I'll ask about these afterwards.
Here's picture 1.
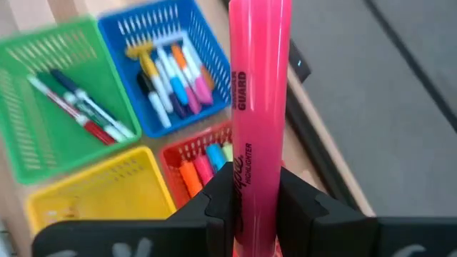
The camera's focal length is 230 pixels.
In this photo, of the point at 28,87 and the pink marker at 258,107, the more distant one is the point at 28,87.
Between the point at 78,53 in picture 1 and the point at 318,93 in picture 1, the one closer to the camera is the point at 78,53 in picture 1.
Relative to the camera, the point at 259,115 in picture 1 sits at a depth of 68 mm.
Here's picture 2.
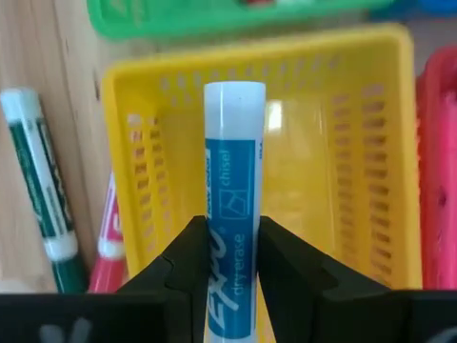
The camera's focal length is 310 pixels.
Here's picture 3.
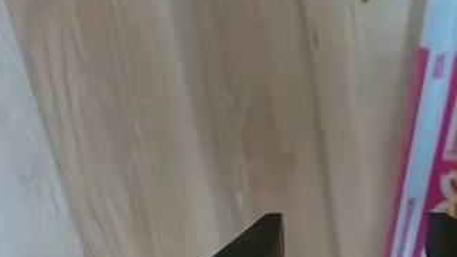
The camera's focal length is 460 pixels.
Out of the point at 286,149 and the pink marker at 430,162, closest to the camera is the pink marker at 430,162.
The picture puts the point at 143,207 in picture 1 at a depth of 258 mm.
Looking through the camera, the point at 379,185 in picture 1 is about 1227 mm away.
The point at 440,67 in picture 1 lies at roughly 1511 mm from the camera.
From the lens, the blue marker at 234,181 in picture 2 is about 86 mm away.
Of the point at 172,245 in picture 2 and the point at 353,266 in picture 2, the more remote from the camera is the point at 353,266 in picture 2.
